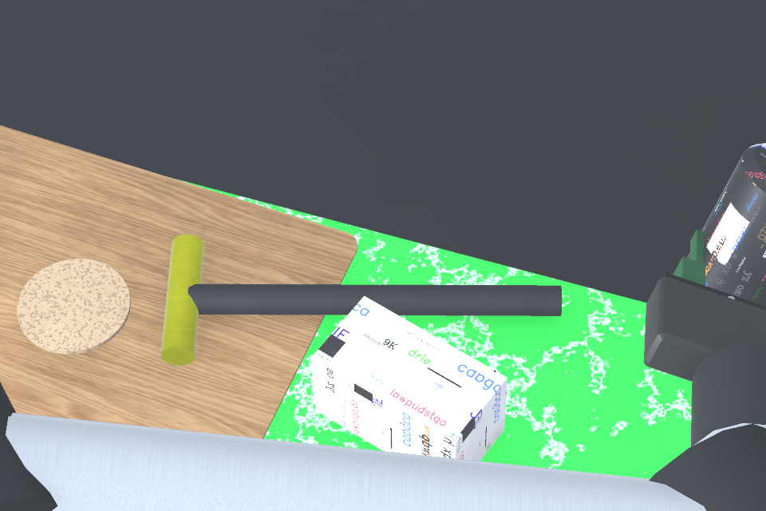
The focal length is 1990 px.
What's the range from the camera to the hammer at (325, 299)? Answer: 5.2 ft
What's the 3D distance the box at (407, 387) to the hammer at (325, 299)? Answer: 0.5 ft
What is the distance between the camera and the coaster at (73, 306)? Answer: 5.3 ft
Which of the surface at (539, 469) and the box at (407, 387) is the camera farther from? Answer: the box at (407, 387)
